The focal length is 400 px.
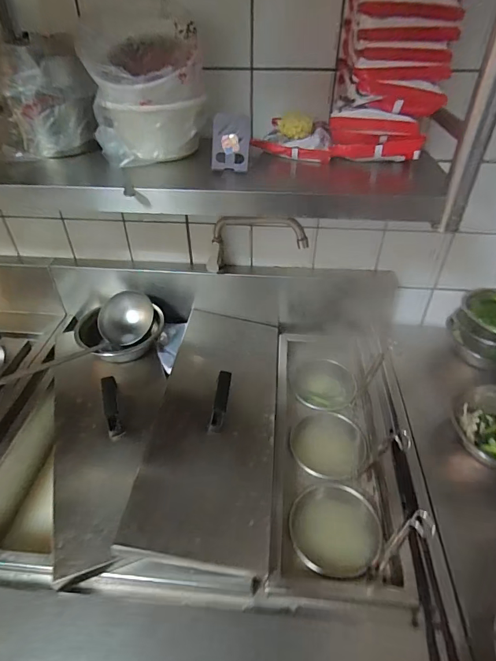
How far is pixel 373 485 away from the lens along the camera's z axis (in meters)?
0.738

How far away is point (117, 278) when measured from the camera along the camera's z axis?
1061mm

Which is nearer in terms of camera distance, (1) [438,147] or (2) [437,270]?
(1) [438,147]

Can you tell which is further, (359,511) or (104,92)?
(359,511)

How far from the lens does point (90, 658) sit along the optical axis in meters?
0.510

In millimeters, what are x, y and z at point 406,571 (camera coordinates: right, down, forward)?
(238, 362, 592)

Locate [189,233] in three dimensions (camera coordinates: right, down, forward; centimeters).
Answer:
(-13.7, -22.8, 93.1)

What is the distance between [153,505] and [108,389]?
25.5 cm

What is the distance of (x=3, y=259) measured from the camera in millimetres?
1031

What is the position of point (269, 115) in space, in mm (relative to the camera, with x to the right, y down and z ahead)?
(41, -410, 754)

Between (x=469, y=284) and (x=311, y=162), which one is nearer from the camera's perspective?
(x=311, y=162)

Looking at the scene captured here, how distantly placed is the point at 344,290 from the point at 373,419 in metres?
0.329

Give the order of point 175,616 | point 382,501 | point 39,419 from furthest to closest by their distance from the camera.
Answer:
point 39,419
point 382,501
point 175,616

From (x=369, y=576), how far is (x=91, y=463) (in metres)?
0.497

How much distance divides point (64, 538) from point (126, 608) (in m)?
0.140

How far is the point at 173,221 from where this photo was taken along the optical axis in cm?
91.4

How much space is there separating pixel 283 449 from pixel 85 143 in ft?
2.202

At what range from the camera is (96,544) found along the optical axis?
0.595m

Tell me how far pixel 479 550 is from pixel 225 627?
0.492 meters

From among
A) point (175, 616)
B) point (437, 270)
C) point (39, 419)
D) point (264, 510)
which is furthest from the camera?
point (437, 270)

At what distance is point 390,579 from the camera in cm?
62.5

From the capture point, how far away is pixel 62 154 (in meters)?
0.698

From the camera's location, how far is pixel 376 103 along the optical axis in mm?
607
